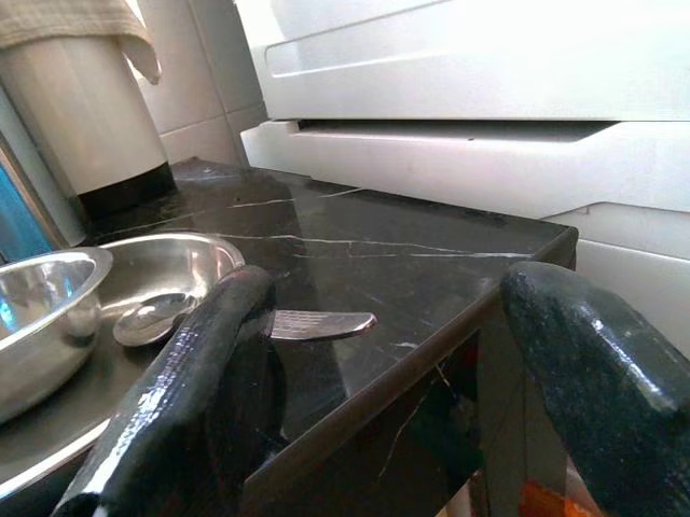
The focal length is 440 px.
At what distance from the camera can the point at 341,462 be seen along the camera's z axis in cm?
15.9

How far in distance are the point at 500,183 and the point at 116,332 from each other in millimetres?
256

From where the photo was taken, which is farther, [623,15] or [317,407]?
[623,15]

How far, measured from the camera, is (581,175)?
25.5 cm

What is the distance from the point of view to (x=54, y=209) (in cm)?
34.4

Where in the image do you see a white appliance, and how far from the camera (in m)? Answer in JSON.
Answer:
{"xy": [485, 65], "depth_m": 0.277}

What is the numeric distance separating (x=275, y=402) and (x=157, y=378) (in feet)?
0.363

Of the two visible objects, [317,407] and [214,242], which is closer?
[317,407]

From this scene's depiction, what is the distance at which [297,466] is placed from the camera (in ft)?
0.477

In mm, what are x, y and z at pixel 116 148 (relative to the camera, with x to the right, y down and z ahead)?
(-244, -115, 456)

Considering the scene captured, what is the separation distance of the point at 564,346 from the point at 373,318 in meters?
0.126

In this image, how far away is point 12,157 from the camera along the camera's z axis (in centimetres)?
31.8

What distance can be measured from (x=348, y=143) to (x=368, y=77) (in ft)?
0.246

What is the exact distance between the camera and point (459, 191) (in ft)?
1.105

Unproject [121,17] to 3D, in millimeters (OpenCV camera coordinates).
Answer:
(-222, -235, 421)

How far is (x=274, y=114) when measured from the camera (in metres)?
0.530

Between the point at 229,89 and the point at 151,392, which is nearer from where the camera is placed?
the point at 151,392

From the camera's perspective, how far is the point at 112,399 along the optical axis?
0.185 meters

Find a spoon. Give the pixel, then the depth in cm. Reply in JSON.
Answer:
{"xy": [314, 324], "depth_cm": 20.2}
